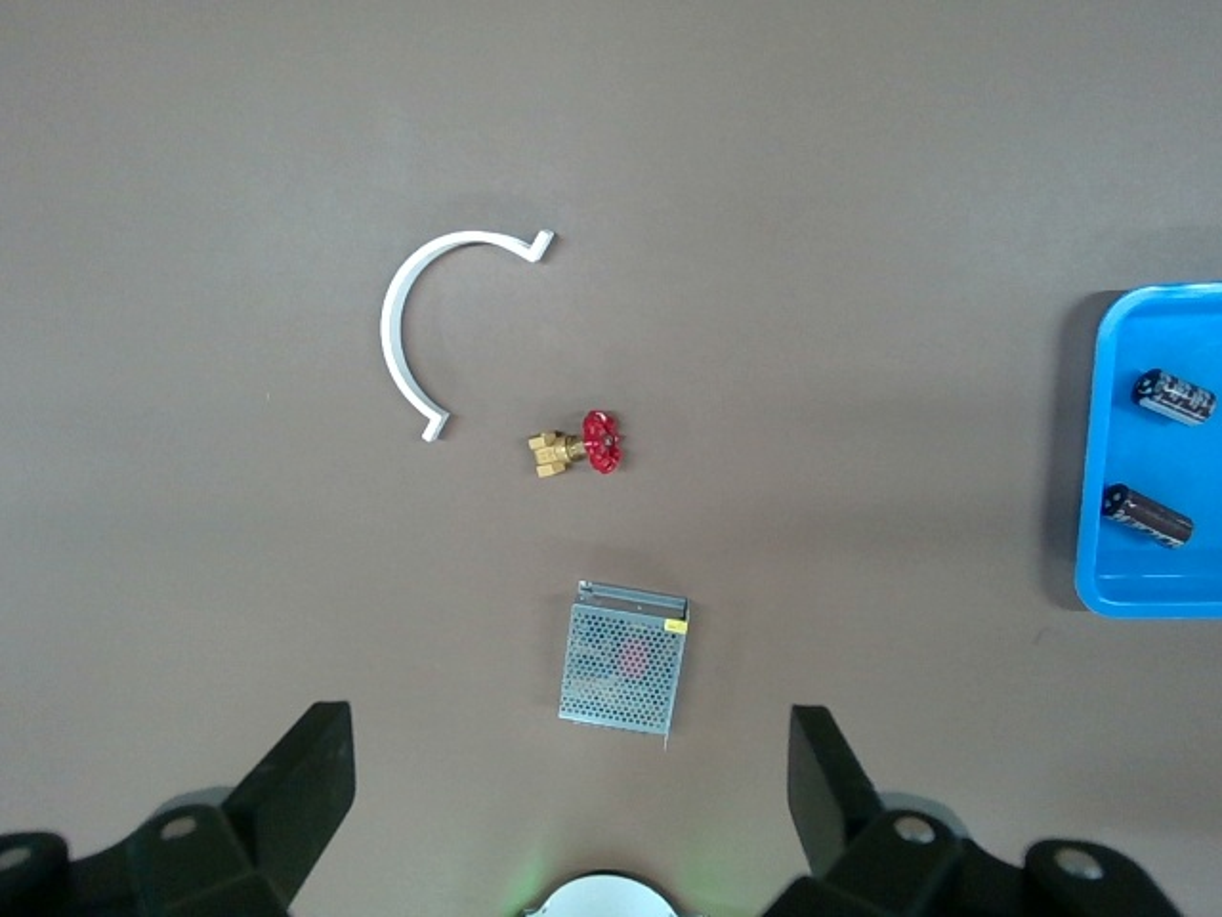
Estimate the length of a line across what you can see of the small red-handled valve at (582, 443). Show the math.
Physical size ≈ 7.5 cm
Endpoints: (529, 446), (619, 441)
Apparent size = √((619 - 529)² + (446 - 441)²) = 90 px
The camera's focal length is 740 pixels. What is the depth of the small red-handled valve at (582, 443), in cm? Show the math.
Distance from the camera = focal length × physical size / apparent size = 740 × 7.5 / 90 = 61.7 cm
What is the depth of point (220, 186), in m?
0.62
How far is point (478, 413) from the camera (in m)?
0.64
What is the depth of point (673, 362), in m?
0.61
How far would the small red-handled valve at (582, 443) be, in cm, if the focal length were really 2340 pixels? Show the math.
Distance from the camera = focal length × physical size / apparent size = 2340 × 7.5 / 90 = 195.0 cm
